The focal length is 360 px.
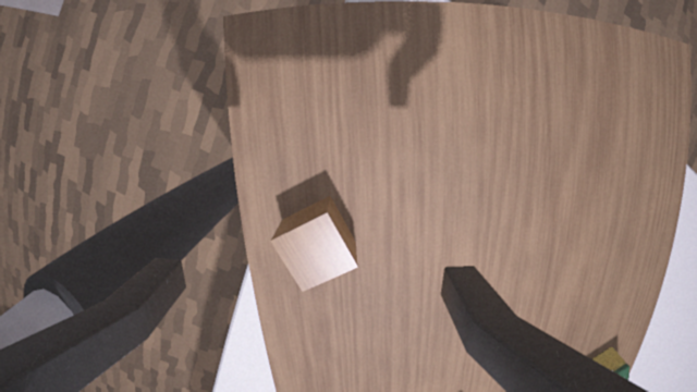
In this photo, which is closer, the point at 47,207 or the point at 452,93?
the point at 452,93

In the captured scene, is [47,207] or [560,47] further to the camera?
[47,207]

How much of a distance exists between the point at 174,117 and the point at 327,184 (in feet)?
3.038

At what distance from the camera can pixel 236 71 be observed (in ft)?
0.624

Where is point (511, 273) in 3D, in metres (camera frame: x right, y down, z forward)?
(0.112, 0.054, 0.224)

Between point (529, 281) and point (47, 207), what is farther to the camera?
point (47, 207)

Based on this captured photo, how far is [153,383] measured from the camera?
123.2cm

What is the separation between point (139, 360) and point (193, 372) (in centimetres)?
25.3

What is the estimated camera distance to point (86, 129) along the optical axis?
3.130ft

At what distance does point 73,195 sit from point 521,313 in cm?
136.1

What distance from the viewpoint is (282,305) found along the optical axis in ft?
0.752

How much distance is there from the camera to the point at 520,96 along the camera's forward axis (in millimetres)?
194

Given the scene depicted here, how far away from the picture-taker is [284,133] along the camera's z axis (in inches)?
7.87

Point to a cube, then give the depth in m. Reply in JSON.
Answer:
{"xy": [316, 244], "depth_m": 0.181}

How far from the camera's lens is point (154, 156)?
3.222 ft

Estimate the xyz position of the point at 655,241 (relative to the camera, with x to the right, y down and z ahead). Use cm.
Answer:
(25.8, 3.8, 22.1)

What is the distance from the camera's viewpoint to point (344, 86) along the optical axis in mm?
193

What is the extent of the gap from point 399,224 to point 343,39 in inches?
4.47
